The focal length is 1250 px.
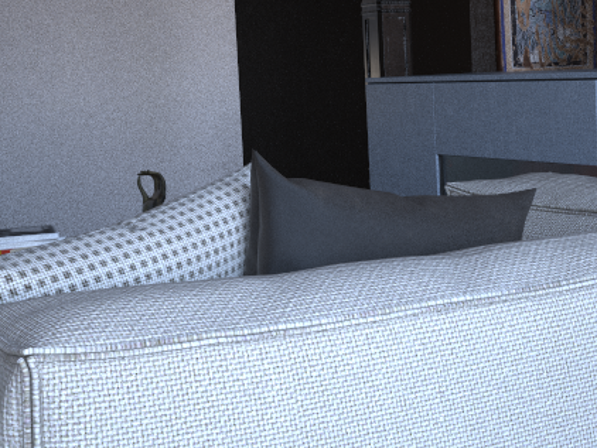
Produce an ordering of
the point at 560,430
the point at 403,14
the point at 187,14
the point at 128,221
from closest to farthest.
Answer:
the point at 560,430 < the point at 128,221 < the point at 403,14 < the point at 187,14

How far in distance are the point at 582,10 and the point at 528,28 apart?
1.42 feet

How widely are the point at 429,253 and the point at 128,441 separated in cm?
60

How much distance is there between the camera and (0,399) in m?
1.16

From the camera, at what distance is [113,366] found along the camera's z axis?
1.16m

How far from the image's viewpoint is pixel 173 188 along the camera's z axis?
668 cm

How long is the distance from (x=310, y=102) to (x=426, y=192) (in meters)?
5.11

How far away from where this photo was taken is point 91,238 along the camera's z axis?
149 centimetres

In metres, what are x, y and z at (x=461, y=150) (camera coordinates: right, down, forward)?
(0.55, -0.25, 4.16)

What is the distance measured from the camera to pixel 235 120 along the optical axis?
6.79 meters

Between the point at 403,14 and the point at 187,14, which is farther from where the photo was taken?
the point at 187,14

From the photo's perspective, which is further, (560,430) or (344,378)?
(560,430)

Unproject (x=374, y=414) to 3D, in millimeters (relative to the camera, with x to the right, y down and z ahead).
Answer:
(76, 191, 1260)

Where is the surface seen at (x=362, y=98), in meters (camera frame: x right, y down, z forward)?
(0.45, -0.88, 8.69)

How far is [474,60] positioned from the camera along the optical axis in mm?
7423

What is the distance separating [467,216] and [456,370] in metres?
0.42

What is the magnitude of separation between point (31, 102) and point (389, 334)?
5272 mm

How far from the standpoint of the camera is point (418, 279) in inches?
53.9

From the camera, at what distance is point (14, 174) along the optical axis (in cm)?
632

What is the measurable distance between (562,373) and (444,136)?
115 inches

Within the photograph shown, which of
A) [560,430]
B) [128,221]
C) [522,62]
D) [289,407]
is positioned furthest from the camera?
[522,62]

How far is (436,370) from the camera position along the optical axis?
1297 millimetres

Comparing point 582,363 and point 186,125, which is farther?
point 186,125
